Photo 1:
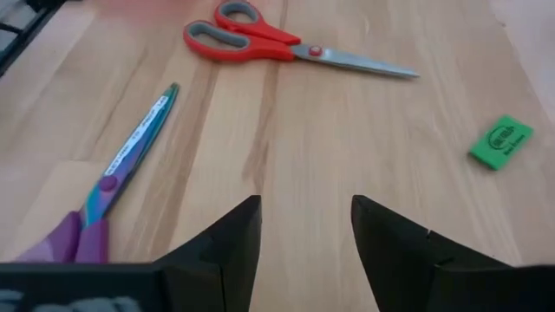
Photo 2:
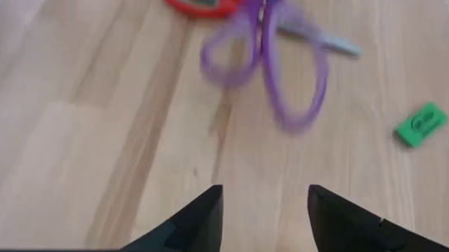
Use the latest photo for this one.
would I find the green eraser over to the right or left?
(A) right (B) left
(A)

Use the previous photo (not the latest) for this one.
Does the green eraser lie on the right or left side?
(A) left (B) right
(B)

